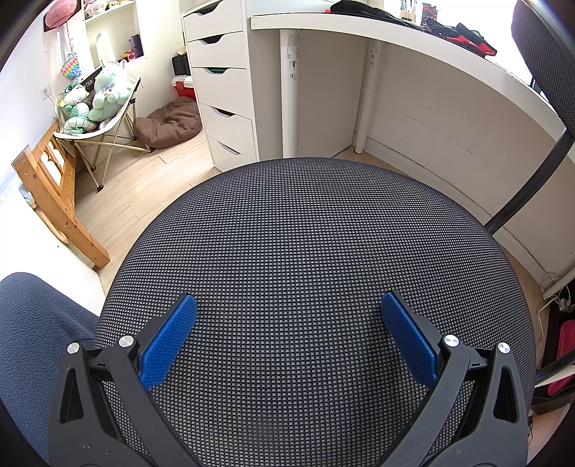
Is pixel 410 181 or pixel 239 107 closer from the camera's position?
pixel 410 181

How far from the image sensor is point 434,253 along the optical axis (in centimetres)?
11.8

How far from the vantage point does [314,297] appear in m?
0.107

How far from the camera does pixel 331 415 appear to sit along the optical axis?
71mm

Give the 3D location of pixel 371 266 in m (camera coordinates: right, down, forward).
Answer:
(0.046, 0.019, 0.116)

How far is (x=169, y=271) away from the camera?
0.117 m

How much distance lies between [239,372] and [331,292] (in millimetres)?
60

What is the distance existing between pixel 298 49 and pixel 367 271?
0.492 meters

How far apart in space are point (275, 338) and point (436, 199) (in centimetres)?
15.6

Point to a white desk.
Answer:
(395, 32)

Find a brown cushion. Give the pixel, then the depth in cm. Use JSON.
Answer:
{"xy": [172, 121], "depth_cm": 107.0}

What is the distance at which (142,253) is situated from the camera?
4.92 inches

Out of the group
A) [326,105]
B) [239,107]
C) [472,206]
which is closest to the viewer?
[239,107]

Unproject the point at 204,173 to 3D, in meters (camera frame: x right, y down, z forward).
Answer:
(-0.369, -0.260, 0.900)

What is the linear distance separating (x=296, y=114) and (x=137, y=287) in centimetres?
52.4

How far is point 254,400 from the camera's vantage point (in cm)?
7.6

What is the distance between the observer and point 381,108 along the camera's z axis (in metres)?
0.766

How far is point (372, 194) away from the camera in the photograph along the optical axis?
0.497ft

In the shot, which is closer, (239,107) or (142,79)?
(239,107)
